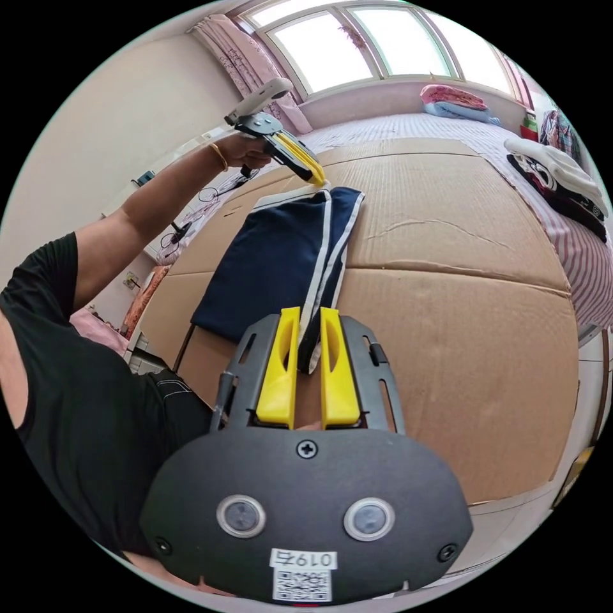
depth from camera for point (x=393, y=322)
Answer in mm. That's 246 mm.
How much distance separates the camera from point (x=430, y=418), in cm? Estimated at 16.8 cm.
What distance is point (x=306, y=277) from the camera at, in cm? I'd estimate 32.1 cm.
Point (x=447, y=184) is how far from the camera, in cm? Depth: 33.4 cm.
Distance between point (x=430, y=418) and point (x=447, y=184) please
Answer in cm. Looks like 57.2 cm.
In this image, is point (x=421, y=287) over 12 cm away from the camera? yes
